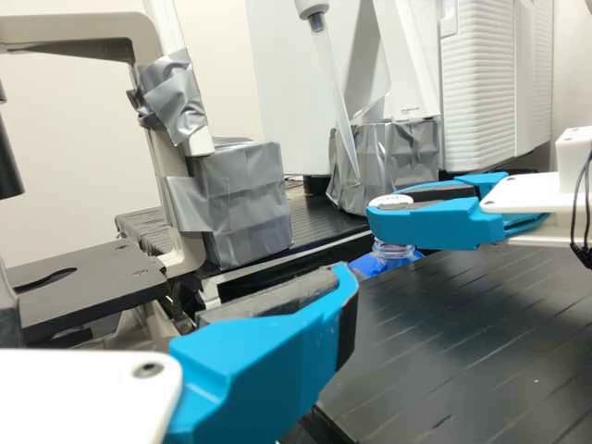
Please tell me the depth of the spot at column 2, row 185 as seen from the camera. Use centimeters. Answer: approx. 30.2 cm
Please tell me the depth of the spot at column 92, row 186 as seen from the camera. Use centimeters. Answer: approx. 99.6 cm
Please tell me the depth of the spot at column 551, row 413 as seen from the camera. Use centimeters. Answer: approx. 16.6 cm
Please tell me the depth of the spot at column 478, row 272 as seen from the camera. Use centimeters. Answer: approx. 30.5 cm
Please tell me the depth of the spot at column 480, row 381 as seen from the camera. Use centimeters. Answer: approx. 19.0 cm
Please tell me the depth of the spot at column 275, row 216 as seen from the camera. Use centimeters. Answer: approx. 40.3 cm
